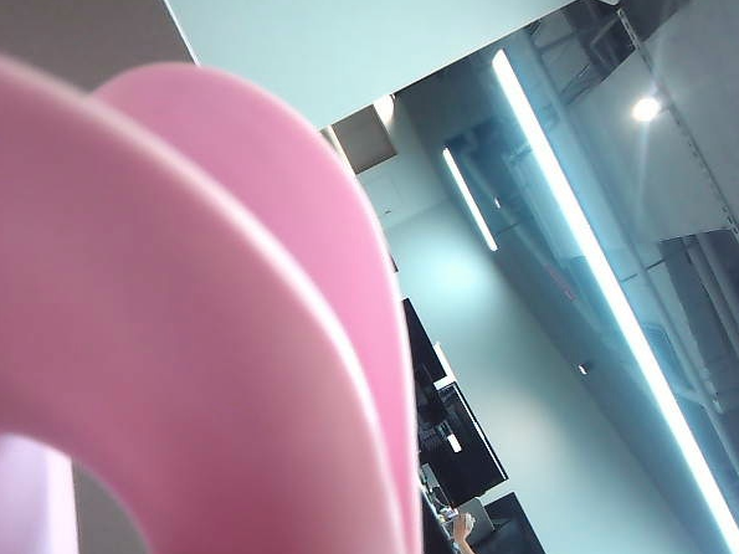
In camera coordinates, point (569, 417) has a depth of 4679mm.
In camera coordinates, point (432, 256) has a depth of 5483mm.
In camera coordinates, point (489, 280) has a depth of 5310mm.
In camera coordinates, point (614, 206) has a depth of 3638mm.
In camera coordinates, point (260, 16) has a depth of 1936mm.
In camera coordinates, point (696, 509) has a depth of 4081mm.
